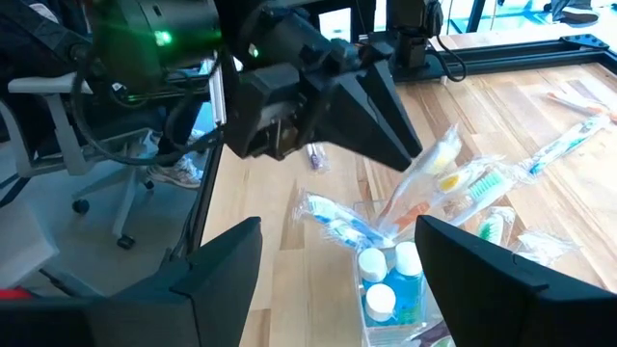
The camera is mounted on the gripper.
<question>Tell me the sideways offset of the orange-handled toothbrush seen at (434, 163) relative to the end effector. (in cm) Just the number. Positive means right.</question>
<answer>+8.4</answer>
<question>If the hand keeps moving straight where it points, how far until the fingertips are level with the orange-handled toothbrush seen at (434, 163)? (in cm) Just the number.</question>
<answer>13.6</answer>
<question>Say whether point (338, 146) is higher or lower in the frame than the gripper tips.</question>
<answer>higher</answer>
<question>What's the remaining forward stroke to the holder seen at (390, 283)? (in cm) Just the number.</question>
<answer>11.8</answer>
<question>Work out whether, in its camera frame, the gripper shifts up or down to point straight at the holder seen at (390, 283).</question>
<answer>down</answer>
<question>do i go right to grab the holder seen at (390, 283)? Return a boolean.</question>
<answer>true</answer>
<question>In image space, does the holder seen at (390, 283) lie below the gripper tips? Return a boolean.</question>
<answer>true</answer>
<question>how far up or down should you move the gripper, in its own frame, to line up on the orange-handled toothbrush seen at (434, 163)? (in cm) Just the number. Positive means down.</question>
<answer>+2.3</answer>
